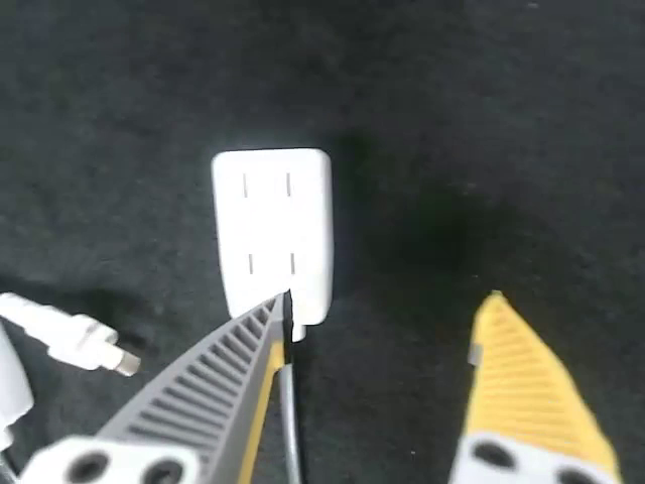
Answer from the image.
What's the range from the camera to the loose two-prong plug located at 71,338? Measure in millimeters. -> It's about 145 millimeters away.
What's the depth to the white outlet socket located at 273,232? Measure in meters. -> Depth: 0.131 meters.
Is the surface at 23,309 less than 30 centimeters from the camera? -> yes
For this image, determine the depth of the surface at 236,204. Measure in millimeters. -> Somewhere near 132 millimeters.
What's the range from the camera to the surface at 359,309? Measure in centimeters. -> Depth: 14.9 centimeters.
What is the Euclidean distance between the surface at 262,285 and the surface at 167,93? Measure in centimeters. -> Estimated: 7.0 centimeters.
